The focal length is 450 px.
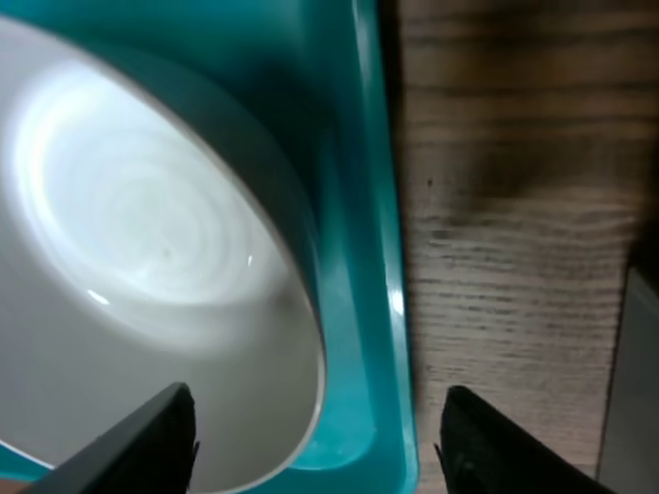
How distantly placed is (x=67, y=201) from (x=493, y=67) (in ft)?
0.388

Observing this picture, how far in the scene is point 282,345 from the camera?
0.407ft

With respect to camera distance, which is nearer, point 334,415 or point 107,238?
point 107,238

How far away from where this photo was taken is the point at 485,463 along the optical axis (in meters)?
0.073

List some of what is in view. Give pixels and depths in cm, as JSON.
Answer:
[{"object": "empty bowl", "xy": [128, 261], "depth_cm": 13.5}]

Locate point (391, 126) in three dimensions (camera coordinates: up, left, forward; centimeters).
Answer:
(2.9, -1.5, 10.7)

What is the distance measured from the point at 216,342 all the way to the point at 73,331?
0.046m

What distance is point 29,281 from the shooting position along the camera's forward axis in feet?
0.429

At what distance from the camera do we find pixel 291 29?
98 millimetres

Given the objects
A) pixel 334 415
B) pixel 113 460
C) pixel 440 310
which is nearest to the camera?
pixel 113 460

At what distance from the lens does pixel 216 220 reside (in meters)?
0.121

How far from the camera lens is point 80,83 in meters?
0.107

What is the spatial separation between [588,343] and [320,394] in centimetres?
8.4

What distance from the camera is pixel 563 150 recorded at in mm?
101

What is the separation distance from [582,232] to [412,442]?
0.077 metres

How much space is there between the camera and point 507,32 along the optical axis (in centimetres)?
9.2

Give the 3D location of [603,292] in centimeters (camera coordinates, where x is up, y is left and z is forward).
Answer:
(-1.2, -7.1, 11.7)
